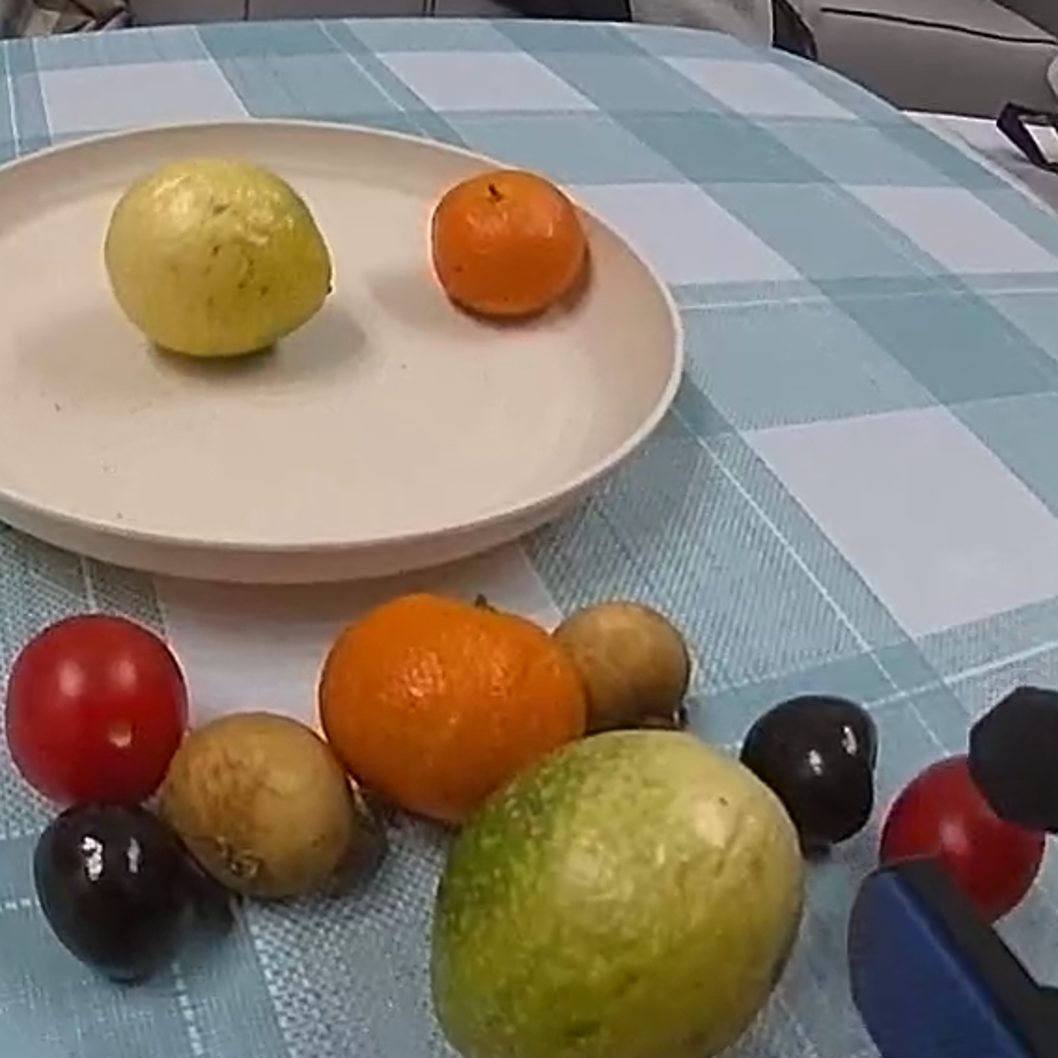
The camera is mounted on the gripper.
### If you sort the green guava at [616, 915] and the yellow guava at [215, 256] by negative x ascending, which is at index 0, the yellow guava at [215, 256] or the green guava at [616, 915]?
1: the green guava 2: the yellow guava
1

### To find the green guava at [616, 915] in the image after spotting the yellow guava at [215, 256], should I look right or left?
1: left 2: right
2

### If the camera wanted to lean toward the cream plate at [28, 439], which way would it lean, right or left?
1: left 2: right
1

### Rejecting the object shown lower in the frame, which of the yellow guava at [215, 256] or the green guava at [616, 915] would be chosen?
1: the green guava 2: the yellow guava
2

